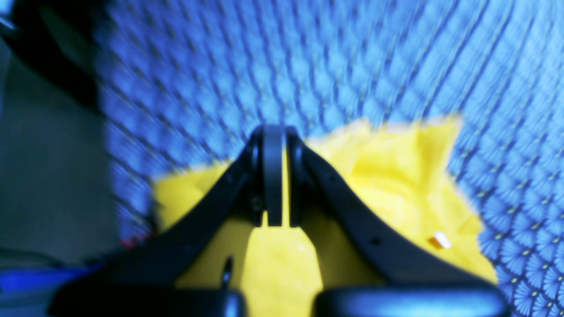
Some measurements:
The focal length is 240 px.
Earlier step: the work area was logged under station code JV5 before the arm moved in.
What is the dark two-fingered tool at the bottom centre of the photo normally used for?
It is normally used for gripping and picking up objects.

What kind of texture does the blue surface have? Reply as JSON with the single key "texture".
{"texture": "a repeating grid of small raised bumps"}

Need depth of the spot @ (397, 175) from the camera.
0.223 m

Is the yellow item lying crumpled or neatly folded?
It is lying crumpled.

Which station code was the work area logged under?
The work area was logged under station code JV5.

